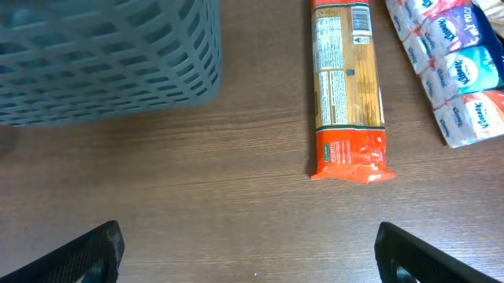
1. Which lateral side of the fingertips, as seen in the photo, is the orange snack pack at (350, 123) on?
Right
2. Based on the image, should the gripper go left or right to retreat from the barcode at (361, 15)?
Left
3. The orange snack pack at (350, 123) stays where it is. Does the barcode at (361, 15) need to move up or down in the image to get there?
Down
